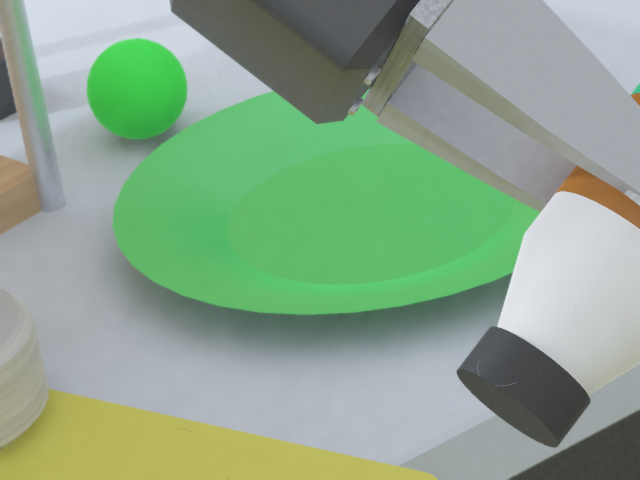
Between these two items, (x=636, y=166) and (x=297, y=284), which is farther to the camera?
(x=297, y=284)

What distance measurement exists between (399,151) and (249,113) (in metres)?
0.06

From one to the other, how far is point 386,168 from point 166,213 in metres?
0.09

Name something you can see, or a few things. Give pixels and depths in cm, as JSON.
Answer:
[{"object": "plate", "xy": [311, 215], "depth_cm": 102.8}]

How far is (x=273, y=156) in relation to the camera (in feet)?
3.50

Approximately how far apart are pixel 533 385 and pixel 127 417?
0.982 feet

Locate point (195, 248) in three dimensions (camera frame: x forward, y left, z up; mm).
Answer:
(1005, 45, -3)

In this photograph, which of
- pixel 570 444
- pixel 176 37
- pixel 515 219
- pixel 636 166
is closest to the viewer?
pixel 636 166

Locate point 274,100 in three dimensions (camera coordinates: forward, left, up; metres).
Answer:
(1.091, 0.018, 0.054)

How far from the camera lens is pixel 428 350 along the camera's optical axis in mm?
941

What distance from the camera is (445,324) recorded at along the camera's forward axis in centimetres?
95.4

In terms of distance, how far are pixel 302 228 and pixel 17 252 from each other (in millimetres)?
109

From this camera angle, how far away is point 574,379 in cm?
65.6

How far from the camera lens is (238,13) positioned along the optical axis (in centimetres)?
66.3

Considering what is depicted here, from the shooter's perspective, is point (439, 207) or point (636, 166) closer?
point (636, 166)

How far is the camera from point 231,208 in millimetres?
1041

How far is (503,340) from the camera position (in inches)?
25.94

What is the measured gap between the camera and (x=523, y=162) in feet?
2.30
